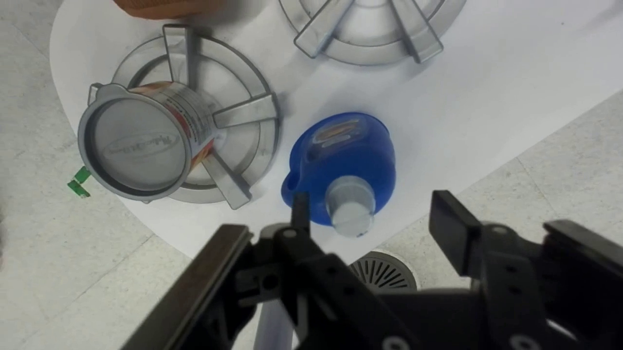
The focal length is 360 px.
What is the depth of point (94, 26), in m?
0.261
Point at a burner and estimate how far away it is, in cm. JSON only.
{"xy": [368, 32], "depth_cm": 24.5}
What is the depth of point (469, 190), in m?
0.715
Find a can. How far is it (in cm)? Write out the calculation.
Position in the image: (146, 128)
Edge pixels: (144, 85), (149, 200)
Size in pixels = sqrt((149 - 144)**2 + (200 - 85)**2) = 115 px
True size ~ 7.0 cm
Distance from the camera = focal length * true size / size in pixels = 360 * 7.0 / 115 = 21.9 cm
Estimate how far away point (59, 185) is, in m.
0.822
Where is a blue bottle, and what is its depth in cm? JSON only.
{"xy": [342, 158], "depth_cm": 18.5}
